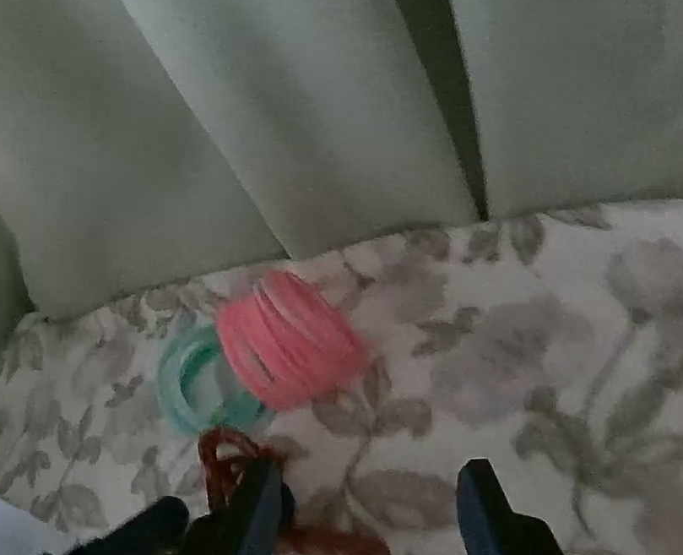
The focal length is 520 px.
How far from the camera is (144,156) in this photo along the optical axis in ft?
0.804

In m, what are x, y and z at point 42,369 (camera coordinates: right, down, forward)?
(-0.252, 0.071, 0.381)

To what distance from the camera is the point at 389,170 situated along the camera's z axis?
235 mm

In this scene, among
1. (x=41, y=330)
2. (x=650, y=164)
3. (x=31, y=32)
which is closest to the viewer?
(x=31, y=32)

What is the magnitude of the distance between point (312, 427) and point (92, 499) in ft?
0.514

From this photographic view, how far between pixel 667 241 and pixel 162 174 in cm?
25.7

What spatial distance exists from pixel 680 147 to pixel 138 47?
0.251 m

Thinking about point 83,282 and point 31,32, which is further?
point 83,282

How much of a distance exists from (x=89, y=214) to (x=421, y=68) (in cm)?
20.7

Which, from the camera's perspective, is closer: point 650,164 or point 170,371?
point 650,164

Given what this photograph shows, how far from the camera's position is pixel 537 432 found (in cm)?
19.3

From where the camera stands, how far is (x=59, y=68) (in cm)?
19.6

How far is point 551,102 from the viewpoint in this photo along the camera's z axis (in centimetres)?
19.7

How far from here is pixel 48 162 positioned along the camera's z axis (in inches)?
9.58

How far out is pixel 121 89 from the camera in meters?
0.207

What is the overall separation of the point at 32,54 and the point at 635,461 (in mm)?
305

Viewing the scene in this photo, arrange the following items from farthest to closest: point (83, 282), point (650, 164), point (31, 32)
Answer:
1. point (83, 282)
2. point (650, 164)
3. point (31, 32)

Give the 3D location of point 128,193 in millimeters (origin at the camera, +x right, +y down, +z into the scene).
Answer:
(-117, -48, 269)

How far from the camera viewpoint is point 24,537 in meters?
0.224

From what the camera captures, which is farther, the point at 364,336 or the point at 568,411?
the point at 364,336

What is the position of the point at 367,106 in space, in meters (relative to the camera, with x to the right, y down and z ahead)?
(0.010, -0.069, 0.202)

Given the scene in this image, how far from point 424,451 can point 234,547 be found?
14.1 cm

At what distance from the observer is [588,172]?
0.230m
